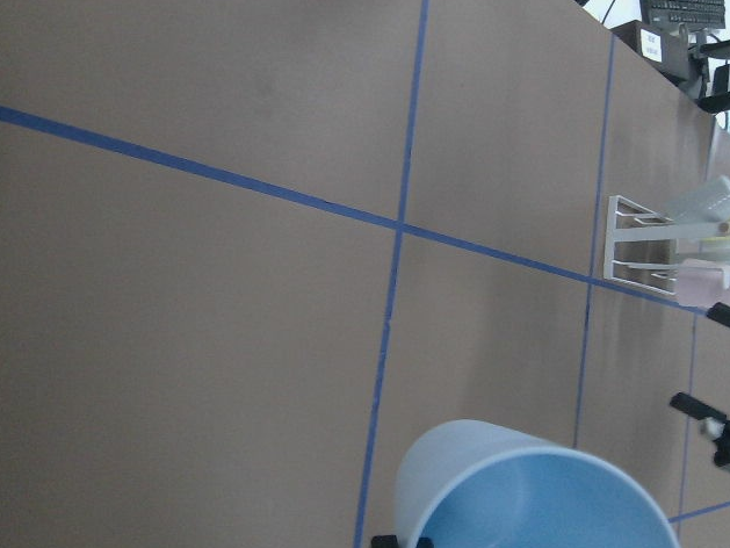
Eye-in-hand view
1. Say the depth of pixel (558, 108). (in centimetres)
83.4cm
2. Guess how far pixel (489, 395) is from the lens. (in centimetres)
72.8cm
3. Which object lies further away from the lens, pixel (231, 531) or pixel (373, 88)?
pixel (373, 88)
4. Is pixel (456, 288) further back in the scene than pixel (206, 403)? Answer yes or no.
yes
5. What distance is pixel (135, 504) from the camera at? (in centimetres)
43.2cm
